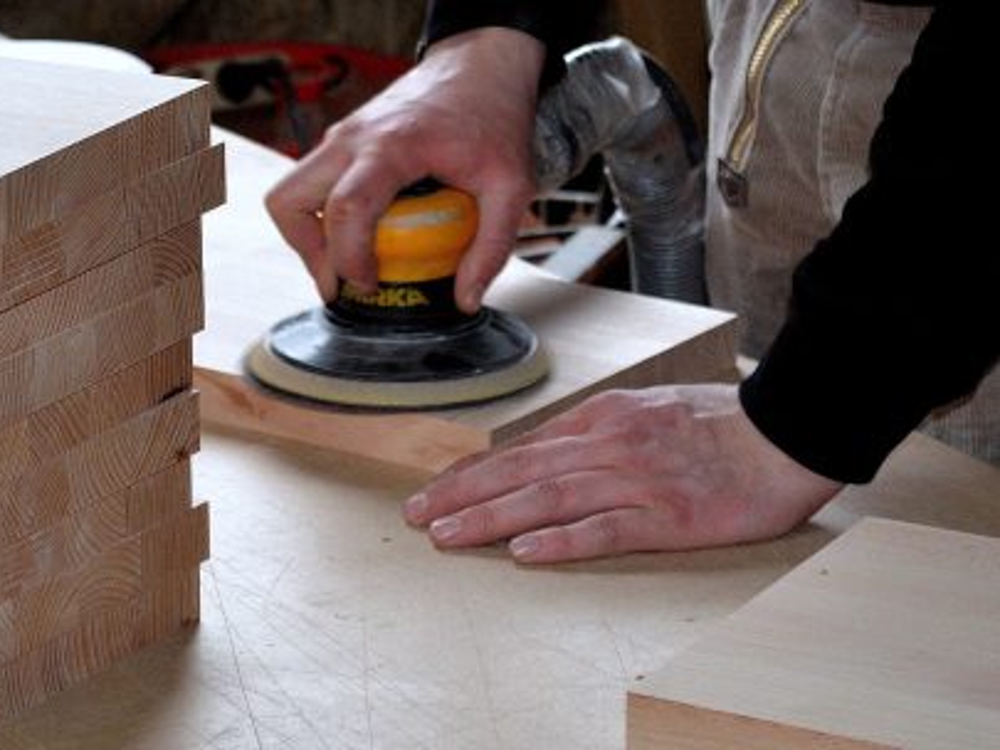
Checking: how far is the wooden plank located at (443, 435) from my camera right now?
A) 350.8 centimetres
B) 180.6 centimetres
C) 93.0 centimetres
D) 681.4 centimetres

B)

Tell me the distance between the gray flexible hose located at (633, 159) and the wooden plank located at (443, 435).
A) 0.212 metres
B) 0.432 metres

B)

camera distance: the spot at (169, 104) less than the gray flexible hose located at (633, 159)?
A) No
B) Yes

B)

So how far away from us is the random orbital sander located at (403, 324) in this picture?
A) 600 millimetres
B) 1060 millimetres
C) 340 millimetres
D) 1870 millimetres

D)

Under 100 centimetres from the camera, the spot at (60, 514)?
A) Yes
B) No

B)

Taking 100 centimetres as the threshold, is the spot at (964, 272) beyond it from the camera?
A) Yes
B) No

A)

